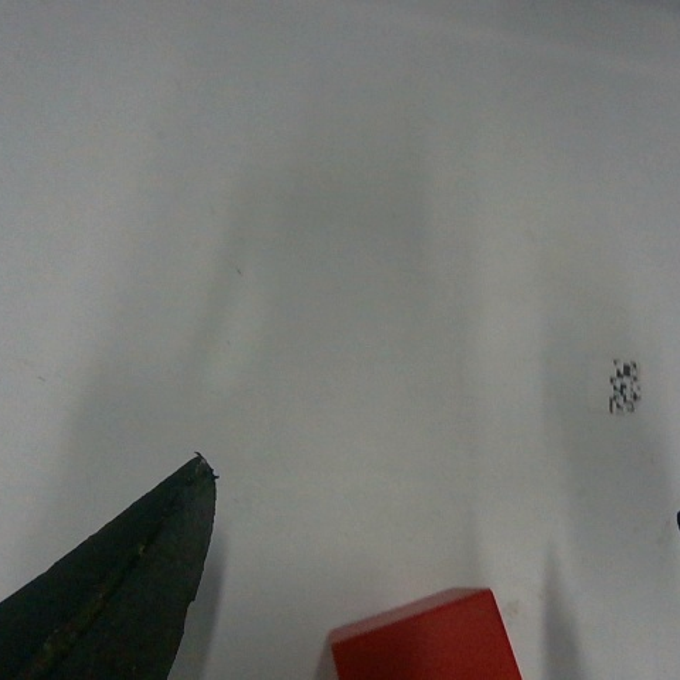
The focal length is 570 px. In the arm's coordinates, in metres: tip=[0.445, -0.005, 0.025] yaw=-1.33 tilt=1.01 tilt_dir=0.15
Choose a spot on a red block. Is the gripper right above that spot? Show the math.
Red block: pixel (427, 639)
Where the gripper would land: (403, 533)
Offset right in the picture: about 0.002 m
Offset up in the picture: about -0.025 m
Picture right, in the arm's axes = (cos(yaw), sin(yaw)) = (cos(-1.33), sin(-1.33)) = (0.238, -0.971)
Picture up, in the arm's axes = (-sin(yaw), cos(yaw)) = (0.971, 0.238)
Move = offset right * picture right + offset up * picture up = 0.002 * (0.238, -0.971) + (-0.025) * (0.971, 0.238) = (-0.024, -0.008) m
Target = tip + move = (0.445, -0.005) + (-0.024, -0.008) = (0.421, -0.013) m
Length of the move = sqrt((-0.024)^2 + (-0.008)^2) = 0.025 m
Lined up (within 0.02 m)? 0.025 >= 0.02, so no
